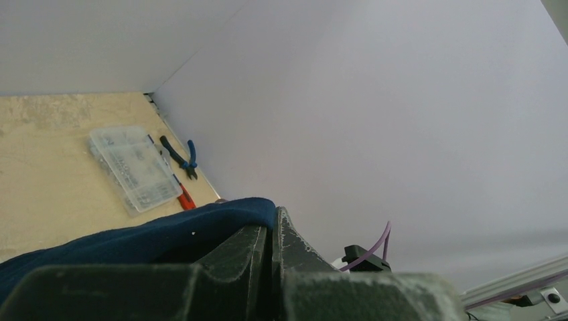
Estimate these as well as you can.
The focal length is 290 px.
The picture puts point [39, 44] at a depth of 48 cm.
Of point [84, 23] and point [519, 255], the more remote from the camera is point [519, 255].
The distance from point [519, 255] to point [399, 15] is 69 cm.
